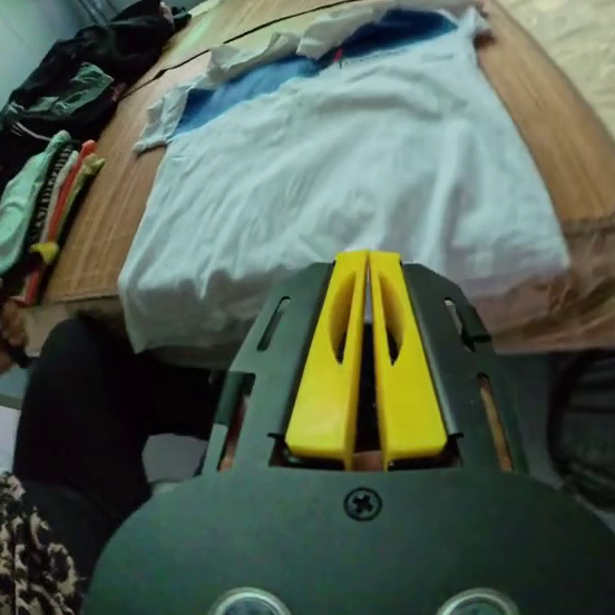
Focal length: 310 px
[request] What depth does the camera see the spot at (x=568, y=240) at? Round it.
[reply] The spot at (x=568, y=240) is at a depth of 21 cm.
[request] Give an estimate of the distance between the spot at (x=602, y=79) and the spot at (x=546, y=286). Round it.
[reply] A straight line from the spot at (x=602, y=79) to the spot at (x=546, y=286) would be 32 cm long.
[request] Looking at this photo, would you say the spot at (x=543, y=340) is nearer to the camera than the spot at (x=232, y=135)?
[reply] Yes.
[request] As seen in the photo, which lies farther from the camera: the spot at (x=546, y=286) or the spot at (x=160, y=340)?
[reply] As for the spot at (x=546, y=286) and the spot at (x=160, y=340), the farther away is the spot at (x=160, y=340).
